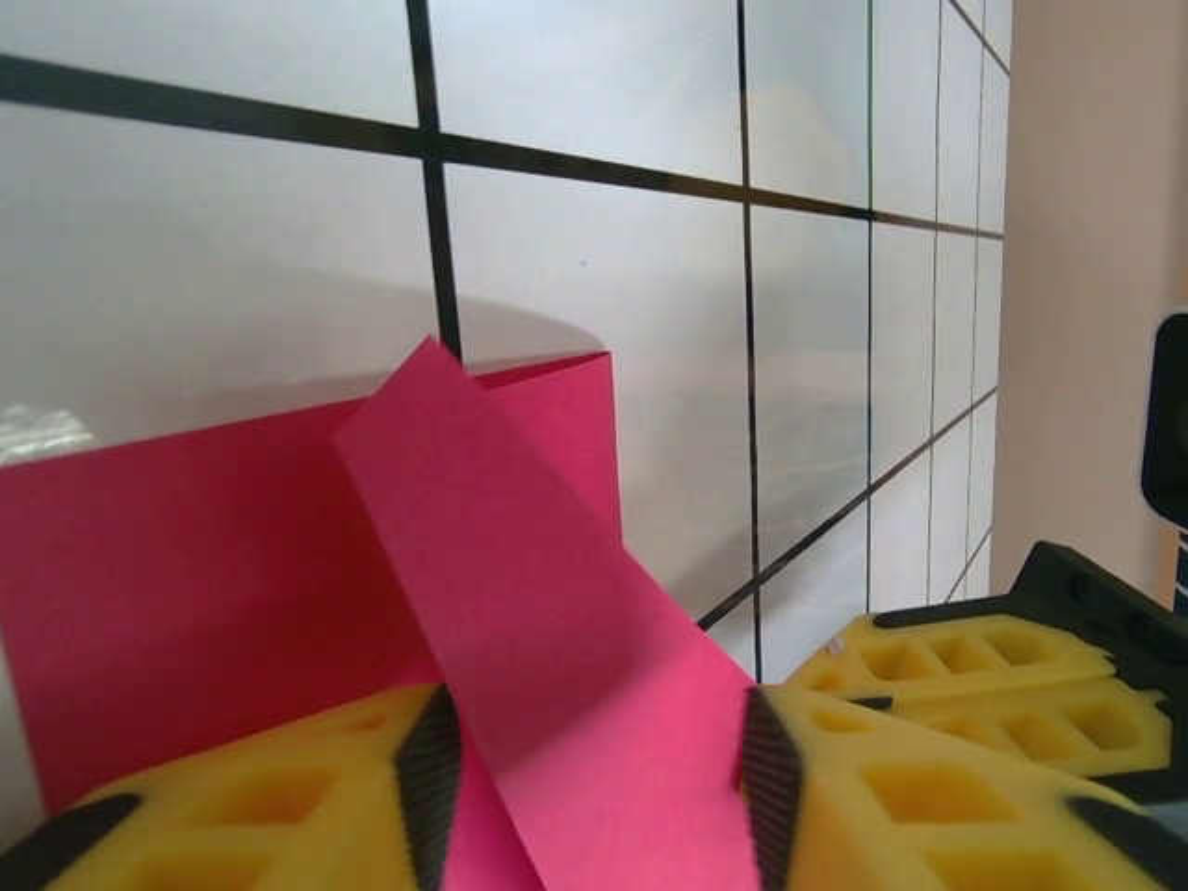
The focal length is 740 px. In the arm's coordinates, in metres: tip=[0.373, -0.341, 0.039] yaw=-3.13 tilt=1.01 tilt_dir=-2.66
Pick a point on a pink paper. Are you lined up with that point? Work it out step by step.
Pink paper: at (600, 706)
Spot straight below the gripper: (595, 715)
Offset right in the picture ≈ 0.000 m
Offset up in the picture ≈ 0.001 m
Picture right, in the arm's axes = (cos(yaw), sin(yaw)) = (cos(-3.13), sin(-3.13)) = (-1.000, -0.012)
Picture up, in the arm's axes = (-sin(yaw), cos(yaw)) = (0.012, -1.000)
Move = offset right * picture right + offset up * picture up = 0.000 * (-1.000, -0.012) + 0.001 * (0.012, -1.000) = (0.000, -0.001) m
Target = tip + move = (0.373, -0.341) + (0.000, -0.001) = (0.373, -0.342) m
Length of the move = sqrt(0.000^2 + (-0.001)^2) = 0.001 m
Lined up (within 0.02 m)? 0.001 < 0.02, so yes
